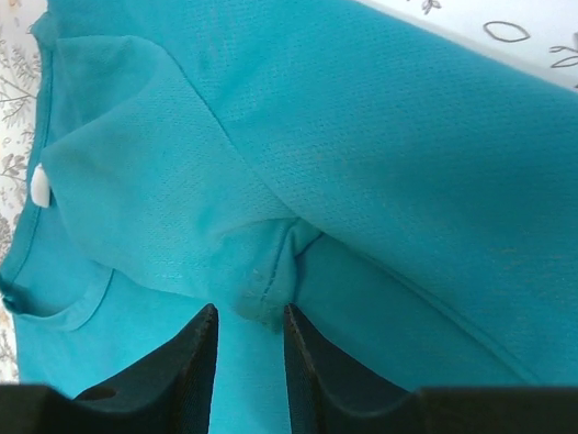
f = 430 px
Question: how far in front of the tool tip is the teal cloth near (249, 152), along the approach
[centimetres]
Answer: 4

